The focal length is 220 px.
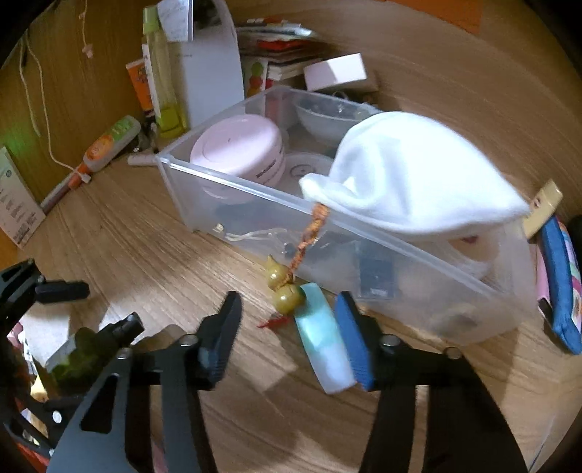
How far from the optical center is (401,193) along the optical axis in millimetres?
74

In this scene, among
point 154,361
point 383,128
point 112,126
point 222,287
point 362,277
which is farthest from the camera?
point 112,126

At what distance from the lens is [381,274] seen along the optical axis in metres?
0.105

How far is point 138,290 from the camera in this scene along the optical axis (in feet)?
0.470

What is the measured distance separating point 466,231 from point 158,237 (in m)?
0.211

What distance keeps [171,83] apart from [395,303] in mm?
352

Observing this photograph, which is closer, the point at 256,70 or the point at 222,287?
the point at 222,287

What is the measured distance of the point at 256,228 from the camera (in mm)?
129

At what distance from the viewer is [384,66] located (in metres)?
0.200

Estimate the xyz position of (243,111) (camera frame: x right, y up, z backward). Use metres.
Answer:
(-0.037, 0.110, -0.164)

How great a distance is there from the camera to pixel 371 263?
101 millimetres

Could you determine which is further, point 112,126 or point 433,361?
point 112,126

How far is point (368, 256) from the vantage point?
98mm

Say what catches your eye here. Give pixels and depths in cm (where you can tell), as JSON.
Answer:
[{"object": "white cloth pouch", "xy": [411, 175], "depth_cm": 7.4}, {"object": "pale mint tube", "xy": [323, 349], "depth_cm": 11.5}, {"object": "pink jar", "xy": [239, 152], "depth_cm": 11.9}, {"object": "clear plastic bin", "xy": [254, 192]}]

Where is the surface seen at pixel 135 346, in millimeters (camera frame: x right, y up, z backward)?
(-107, -74, -118)

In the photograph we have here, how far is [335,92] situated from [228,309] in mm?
234

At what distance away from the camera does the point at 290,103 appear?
0.205 metres

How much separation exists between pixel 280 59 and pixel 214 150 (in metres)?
0.141
